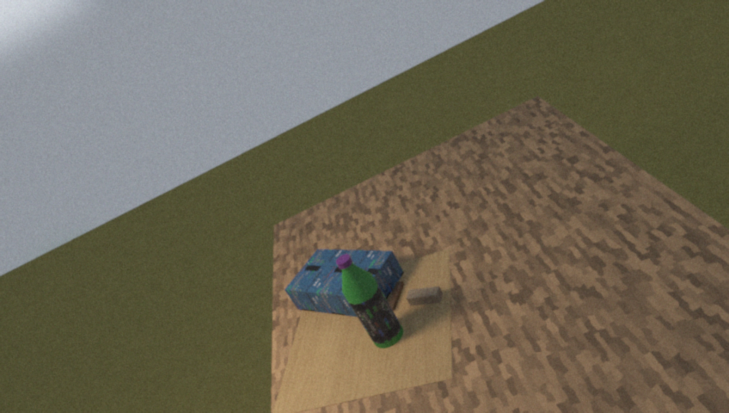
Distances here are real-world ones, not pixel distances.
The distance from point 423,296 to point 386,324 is 11.8 cm.
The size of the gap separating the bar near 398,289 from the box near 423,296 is 3.6 cm.
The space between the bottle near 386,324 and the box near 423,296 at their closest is 5.3 cm.
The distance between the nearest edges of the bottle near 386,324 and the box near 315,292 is 4.0 cm.
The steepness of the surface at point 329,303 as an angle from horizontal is 90°.
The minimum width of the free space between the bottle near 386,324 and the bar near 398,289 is 3.8 cm.
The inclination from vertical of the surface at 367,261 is 90°.
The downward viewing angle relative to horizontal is 27°.
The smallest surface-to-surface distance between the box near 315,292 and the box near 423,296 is 6.7 cm.
